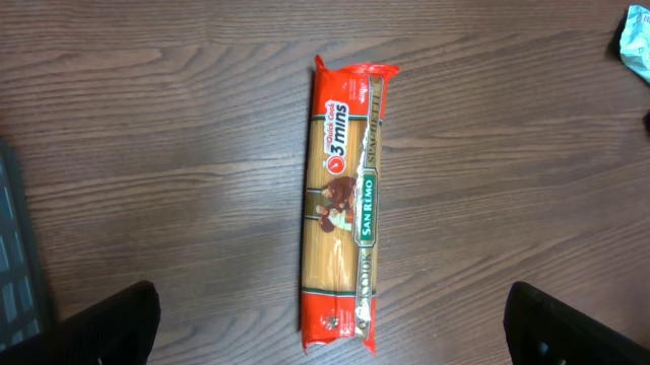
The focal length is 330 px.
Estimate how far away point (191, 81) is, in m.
0.336
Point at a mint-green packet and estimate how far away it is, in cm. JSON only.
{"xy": [635, 37], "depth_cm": 45.4}
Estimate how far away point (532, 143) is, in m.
0.439
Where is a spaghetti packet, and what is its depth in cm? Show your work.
Position in the image: (339, 238)
Opposite edges: (334, 340), (357, 65)
Size in pixels = sqrt((357 - 334)^2 + (340 - 65)^2) = 276 px
Actual size: about 28.5 cm
Depth = focal length * actual size / size in pixels = 330 * 28.5 / 276 = 34.1 cm
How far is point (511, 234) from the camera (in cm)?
43.1
